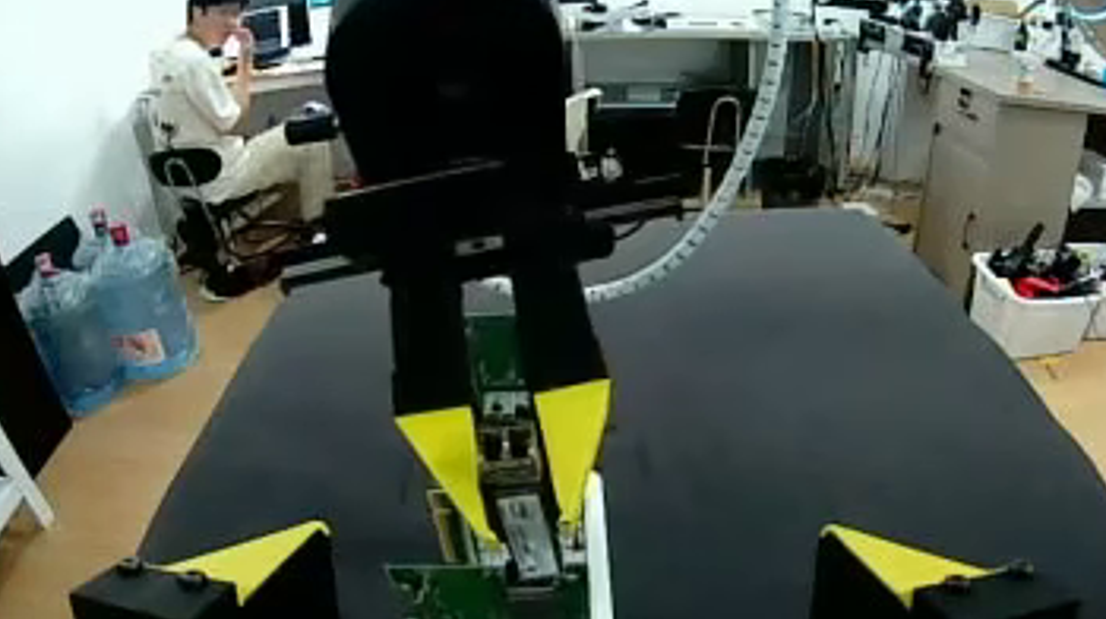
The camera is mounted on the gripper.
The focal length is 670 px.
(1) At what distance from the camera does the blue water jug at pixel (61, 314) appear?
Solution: approximately 151 cm
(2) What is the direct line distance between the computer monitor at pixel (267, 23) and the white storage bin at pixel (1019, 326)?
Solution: approximately 321 cm
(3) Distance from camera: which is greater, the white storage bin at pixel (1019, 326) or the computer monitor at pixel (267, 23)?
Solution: the computer monitor
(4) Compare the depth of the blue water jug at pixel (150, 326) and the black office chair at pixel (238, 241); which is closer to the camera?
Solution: the blue water jug
